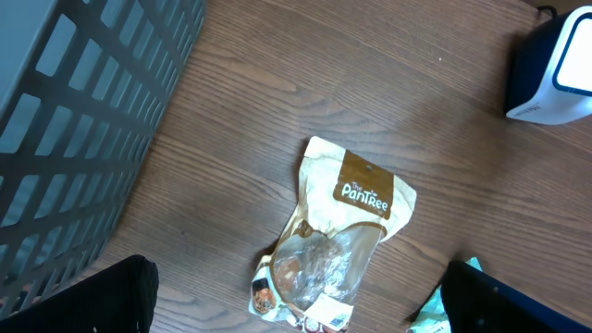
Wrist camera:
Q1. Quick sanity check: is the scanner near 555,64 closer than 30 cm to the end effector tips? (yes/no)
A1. No.

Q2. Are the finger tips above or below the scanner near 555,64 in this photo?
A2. Below.

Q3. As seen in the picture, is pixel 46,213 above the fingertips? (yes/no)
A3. Yes.

